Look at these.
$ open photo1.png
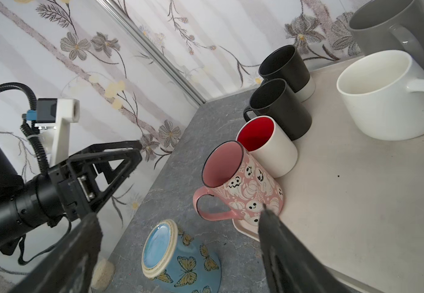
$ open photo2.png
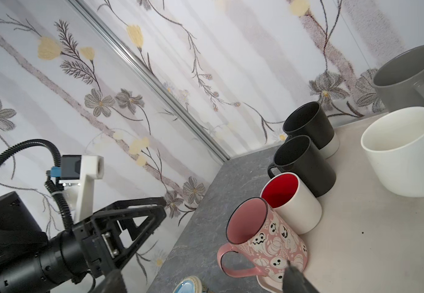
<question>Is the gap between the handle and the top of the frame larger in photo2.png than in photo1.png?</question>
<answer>yes</answer>
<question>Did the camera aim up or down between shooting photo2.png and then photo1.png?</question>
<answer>down</answer>
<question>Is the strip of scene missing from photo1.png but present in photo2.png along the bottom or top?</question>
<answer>top</answer>
